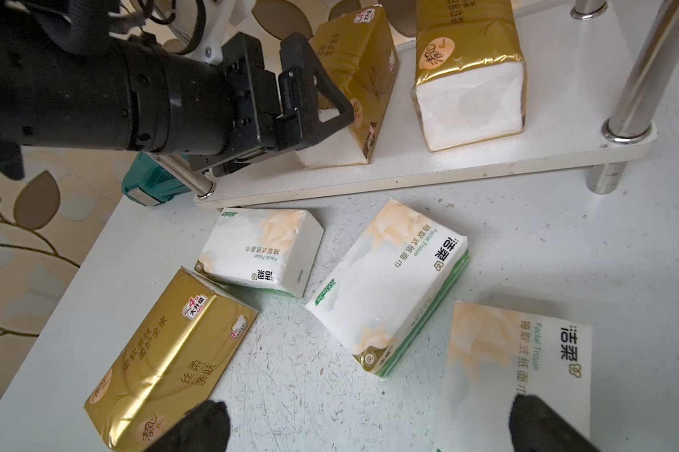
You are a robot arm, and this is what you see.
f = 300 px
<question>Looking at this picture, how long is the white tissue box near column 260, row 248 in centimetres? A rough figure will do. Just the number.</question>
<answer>14</answer>
